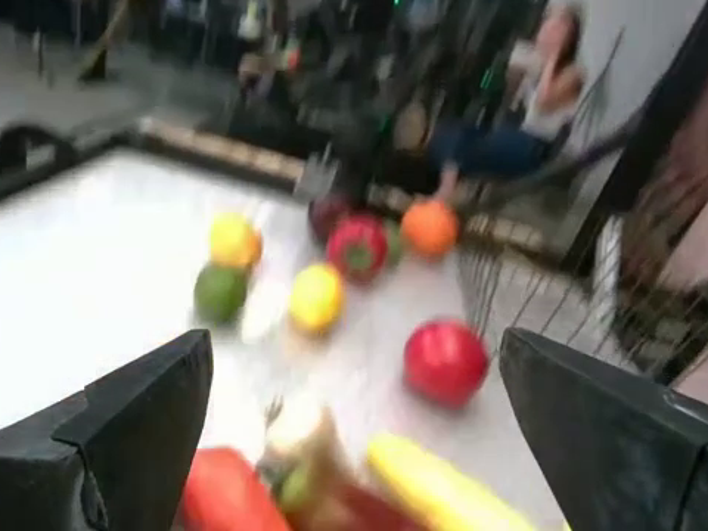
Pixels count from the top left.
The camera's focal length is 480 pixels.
[request] Tell me the distance from the viewpoint to the point at column 387, row 474. Measure in m. Digits only.
[reply] 0.310
[request] Guess how far the point at column 484, row 294 is from the lens. Measure in m. Digits only.
[reply] 0.625
[request] Distance between the point at column 394, row 506 and the point at column 605, row 313 please
Measure in m. Digits only.
[reply] 0.483
[request] quick check: the point at column 322, row 307 or the point at column 394, row 506 closer to cam?
[reply] point at column 394, row 506
